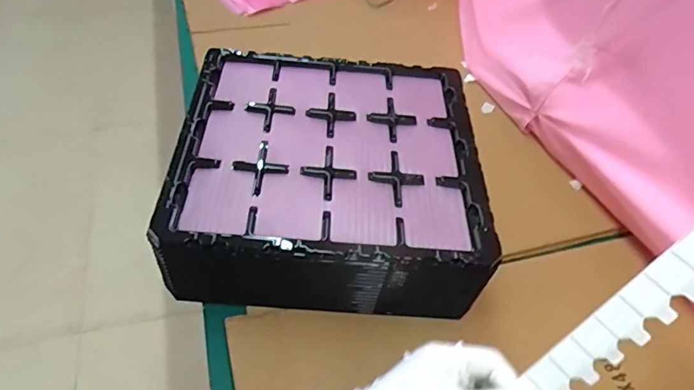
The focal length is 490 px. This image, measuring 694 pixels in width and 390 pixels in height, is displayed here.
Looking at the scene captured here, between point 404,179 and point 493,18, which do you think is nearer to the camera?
point 404,179

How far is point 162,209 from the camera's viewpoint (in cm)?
52.6

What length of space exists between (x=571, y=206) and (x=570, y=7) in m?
0.364

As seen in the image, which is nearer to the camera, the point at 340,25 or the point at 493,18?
the point at 493,18

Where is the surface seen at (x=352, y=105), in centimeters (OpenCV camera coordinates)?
(0.6, -12.5, 67.7)

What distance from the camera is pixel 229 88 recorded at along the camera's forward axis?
0.672m

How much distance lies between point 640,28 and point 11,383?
4.925ft

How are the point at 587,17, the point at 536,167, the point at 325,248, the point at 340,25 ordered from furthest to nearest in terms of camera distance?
the point at 340,25 → the point at 536,167 → the point at 587,17 → the point at 325,248

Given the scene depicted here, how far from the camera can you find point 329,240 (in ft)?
1.737

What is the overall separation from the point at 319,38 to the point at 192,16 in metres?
0.278

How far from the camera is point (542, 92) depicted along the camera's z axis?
785mm

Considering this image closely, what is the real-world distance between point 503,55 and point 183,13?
0.678 meters

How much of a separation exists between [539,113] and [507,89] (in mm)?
75

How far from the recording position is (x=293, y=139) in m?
0.629

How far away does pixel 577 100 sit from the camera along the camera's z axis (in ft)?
2.456

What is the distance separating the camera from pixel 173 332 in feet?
4.327

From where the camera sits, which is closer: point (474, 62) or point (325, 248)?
point (325, 248)

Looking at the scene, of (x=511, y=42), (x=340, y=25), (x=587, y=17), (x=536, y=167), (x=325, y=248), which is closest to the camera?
(x=325, y=248)

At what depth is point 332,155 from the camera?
616 millimetres

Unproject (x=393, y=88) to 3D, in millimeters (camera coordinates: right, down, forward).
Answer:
(67, -156, 713)

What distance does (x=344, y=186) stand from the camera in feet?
1.916

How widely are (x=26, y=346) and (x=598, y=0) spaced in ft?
4.810

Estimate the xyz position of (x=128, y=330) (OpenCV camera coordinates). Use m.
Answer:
(-0.601, 0.372, 1.316)
